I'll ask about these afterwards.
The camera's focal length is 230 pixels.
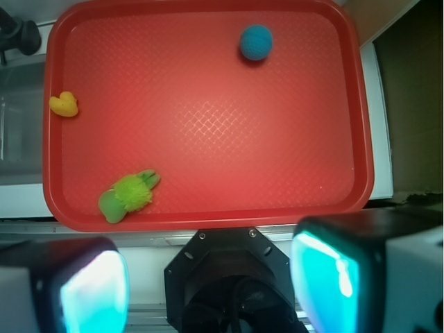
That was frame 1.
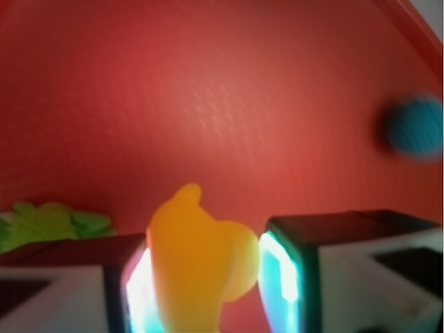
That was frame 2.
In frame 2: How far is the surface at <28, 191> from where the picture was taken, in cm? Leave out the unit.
12.4
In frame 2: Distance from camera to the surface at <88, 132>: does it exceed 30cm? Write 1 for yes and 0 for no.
0
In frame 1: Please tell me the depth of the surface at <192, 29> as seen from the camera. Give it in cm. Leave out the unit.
28.9
